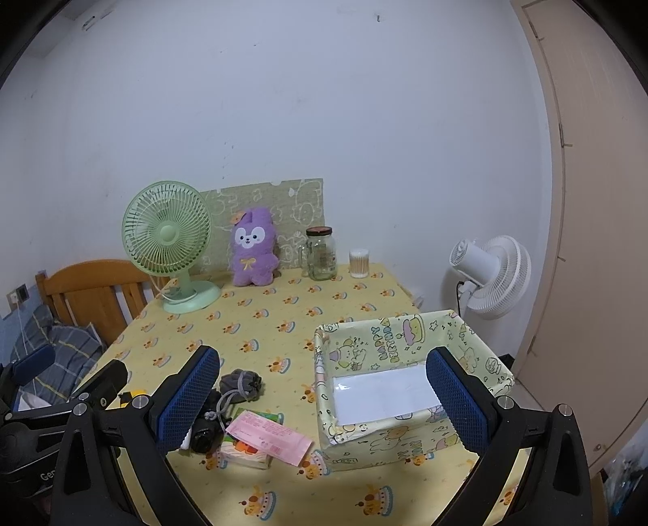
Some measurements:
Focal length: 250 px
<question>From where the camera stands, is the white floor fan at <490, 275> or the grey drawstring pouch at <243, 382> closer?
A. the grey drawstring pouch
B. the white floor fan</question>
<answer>A. the grey drawstring pouch</answer>
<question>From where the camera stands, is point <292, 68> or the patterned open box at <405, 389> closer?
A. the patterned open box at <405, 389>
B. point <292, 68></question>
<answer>A. the patterned open box at <405, 389></answer>
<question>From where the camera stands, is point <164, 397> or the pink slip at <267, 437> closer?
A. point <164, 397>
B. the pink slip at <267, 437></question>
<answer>A. point <164, 397></answer>
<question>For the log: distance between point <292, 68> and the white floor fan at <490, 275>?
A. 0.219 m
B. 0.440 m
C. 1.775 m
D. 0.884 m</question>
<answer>D. 0.884 m</answer>
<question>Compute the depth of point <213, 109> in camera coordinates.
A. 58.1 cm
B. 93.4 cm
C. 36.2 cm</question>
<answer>A. 58.1 cm</answer>
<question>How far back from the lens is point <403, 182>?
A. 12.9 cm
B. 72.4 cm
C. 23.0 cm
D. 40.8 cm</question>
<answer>B. 72.4 cm</answer>
